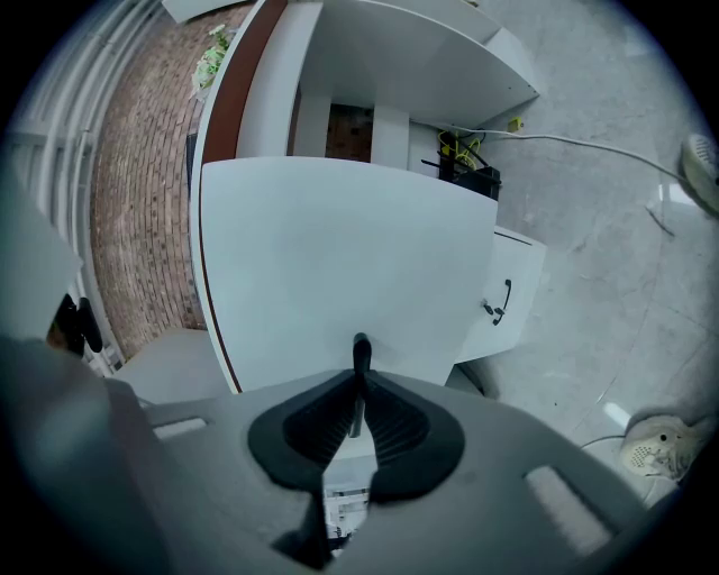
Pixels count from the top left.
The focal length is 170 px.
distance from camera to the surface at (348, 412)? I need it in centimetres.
Seen from the camera, the surface at (348, 412) lies at a depth of 9.2cm.
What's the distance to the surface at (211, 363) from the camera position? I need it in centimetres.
Along the camera's viewing axis, the surface at (211, 363) is 52.4cm out.
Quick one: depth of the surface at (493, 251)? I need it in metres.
The camera sees the surface at (493, 251) at a depth of 0.289m.
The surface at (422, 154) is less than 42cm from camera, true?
No
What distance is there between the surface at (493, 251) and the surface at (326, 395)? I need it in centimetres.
Measured point to point, the surface at (493, 251) and the surface at (326, 395) are 38.6cm apart.
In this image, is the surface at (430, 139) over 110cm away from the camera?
No
